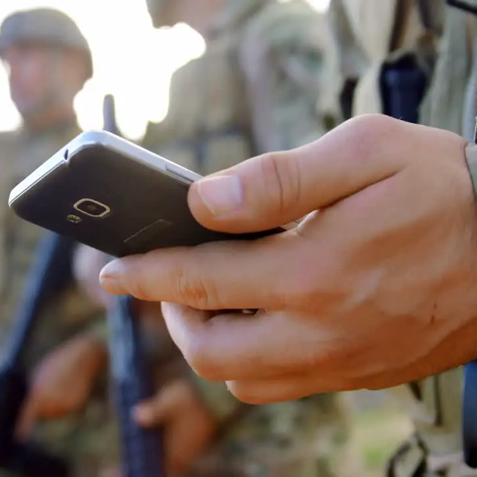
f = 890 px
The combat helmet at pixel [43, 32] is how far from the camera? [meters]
~2.53 meters.
